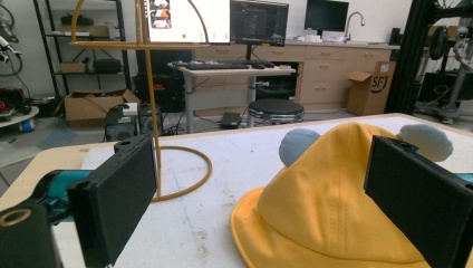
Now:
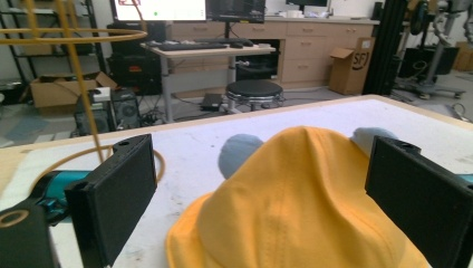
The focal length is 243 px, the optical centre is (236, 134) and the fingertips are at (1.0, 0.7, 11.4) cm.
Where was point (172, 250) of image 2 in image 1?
[237, 229]
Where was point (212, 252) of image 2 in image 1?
[277, 228]
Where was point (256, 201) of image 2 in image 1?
[315, 185]
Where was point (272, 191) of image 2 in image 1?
[329, 177]
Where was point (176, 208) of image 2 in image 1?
[229, 199]
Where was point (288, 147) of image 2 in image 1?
[342, 140]
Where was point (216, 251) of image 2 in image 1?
[282, 227]
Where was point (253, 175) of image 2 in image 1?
[314, 162]
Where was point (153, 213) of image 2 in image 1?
[209, 203]
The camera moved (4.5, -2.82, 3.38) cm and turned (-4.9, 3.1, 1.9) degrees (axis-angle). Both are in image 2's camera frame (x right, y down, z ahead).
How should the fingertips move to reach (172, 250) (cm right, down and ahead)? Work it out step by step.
Match in image 1: (237, 229)
Lens distortion: small
Corrected for the turn = (237, 229) rotated by (4.9, -3.1, -1.9) degrees = (227, 206)
Shift in x = 227 - 172 = 55 px
Pixels from centre = 227 - 236 = -9 px
Depth = (focal length × move right - pixels from centre × move ahead) / shift = (243 × 4.5 - (-9) × 3.38) / 55 = (1093.5 - (-30.42)) / 55 = 1123.92 / 55 = 20.4 cm
Right of the camera ≈ -5.4 cm
Down from the camera ≈ 9.9 cm
From the fingertips = (right, down, depth) - fingertips = (-5.4, 9.9, 20.4) - (1.0, 0.7, 11.4) = (-6.4, 9.2, 9.0) cm
Is that point where the fingertips would close? no
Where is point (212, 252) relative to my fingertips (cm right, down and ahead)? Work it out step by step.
Match in image 1: (277, 228)
Lens distortion: small
Corrected for the turn = (277, 228) rotated by (4.9, -3.1, -1.9) degrees = (265, 203)
Shift in x = 265 - 212 = 53 px
Pixels from centre = 265 - 236 = 29 px
Depth = (focal length × move right - pixels from centre × move ahead) / shift = (243 × 4.5 - 29 × 3.38) / 53 = (1093.5 - 98.02) / 53 = 995.48 / 53 = 18.8 cm
Right of the camera = (x - centre x) × depth / focal length = (212 - 236) × 18.8 / 243 = -1.9 cm
Down from the camera = (y - centre y) × depth / focal length = (252 - 134) × 18.8 / 243 = 9.1 cm
From the fingertips = (right, down, depth) - fingertips = (-1.9, 9.1, 18.8) - (1.0, 0.7, 11.4) = (-2.9, 8.4, 7.4) cm
Is that point where the fingertips would close? no
